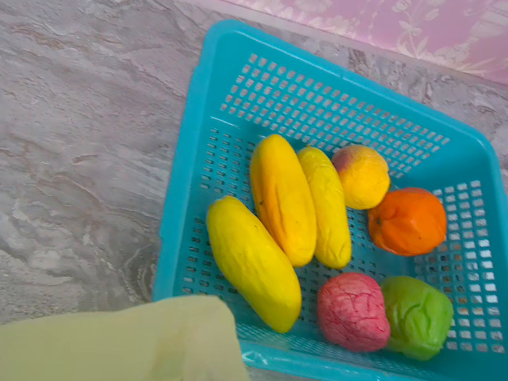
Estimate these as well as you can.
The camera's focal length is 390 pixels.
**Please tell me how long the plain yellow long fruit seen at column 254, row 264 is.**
12.3cm

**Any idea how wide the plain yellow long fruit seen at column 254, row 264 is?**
5.4cm

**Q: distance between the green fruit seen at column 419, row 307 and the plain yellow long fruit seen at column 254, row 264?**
17.2cm

